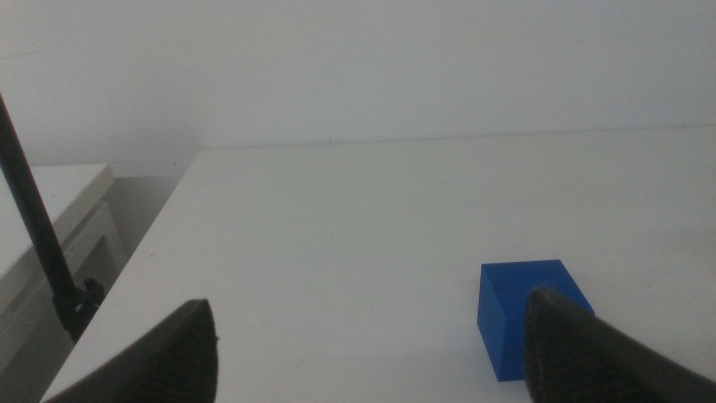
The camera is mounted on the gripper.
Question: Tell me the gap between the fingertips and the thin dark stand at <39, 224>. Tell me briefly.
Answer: It's 42.7 centimetres.

